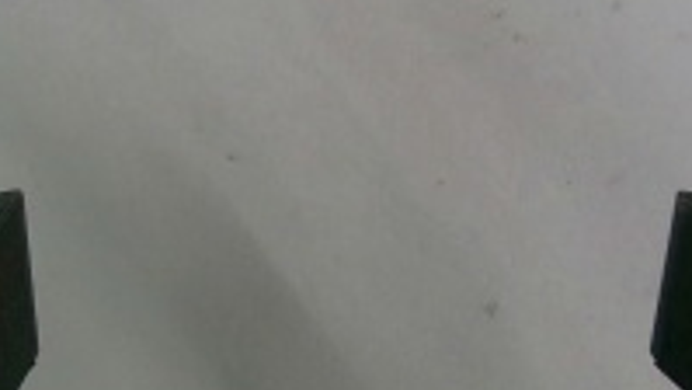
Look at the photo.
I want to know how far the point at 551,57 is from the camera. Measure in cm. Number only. 15.7
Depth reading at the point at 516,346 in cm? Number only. 15.7
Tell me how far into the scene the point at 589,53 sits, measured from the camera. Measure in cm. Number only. 15.8
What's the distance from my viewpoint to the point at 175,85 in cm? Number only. 14.9
